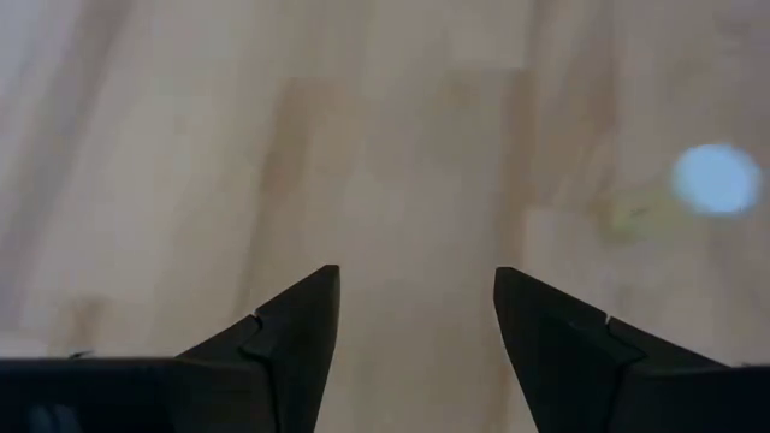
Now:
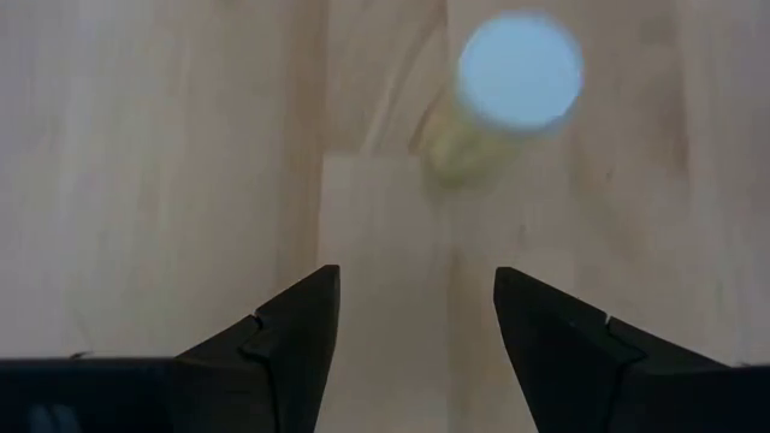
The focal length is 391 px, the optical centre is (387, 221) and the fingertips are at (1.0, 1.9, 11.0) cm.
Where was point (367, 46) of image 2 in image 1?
[560, 137]
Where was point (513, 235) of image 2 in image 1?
[666, 282]
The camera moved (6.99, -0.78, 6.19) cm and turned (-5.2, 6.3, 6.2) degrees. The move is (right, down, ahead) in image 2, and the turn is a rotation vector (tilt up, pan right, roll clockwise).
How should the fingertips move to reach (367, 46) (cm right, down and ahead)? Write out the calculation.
Match in image 1: (560, 137)
Lens distortion: small
With the camera's turn undone = (560, 137) rotated by (5.2, -6.3, -6.2) degrees = (503, 87)
Shift in x = 503 - 367 = 136 px
Pixels from centre = 503 - 387 = 116 px
Depth = (focal length × move right - pixels from centre × move ahead) / shift = (391 × 6.99 - 116 × 6.19) / 136 = (2733.09 - 718.04) / 136 = 2015.05 / 136 = 14.8 cm
Right of the camera = (x - centre x) × depth / focal length = (367 - 387) × 14.8 / 391 = -0.8 cm
Down from the camera = (y - centre y) × depth / focal length = (46 - 221) × 14.8 / 391 = -6.6 cm
Offset = (right, down, depth) - fingertips = (-0.8, -6.6, 14.8) - (1.0, 1.9, 11.0) = (-1.8, -8.5, 3.8) cm
Between the fingers? no
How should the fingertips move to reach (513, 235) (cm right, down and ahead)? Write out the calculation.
Match in image 1: (666, 282)
Lens distortion: small
With the camera's turn undone = (666, 282) rotated by (5.2, -6.3, -6.2) degrees = (607, 217)
Shift in x = 607 - 513 = 94 px
Pixels from centre = 607 - 387 = 220 px
Depth = (focal length × move right - pixels from centre × move ahead) / shift = (391 × 6.99 - 220 × 6.19) / 94 = (2733.09 - 1361.8) / 94 = 1371.29 / 94 = 14.6 cm
Right of the camera = (x - centre x) × depth / focal length = (513 - 387) × 14.6 / 391 = 4.7 cm
Down from the camera = (y - centre y) × depth / focal length = (235 - 221) × 14.6 / 391 = 0.5 cm
Offset = (right, down, depth) - fingertips = (4.7, 0.5, 14.6) - (1.0, 1.9, 11.0) = (3.7, -1.4, 3.6) cm
Between the fingers? no
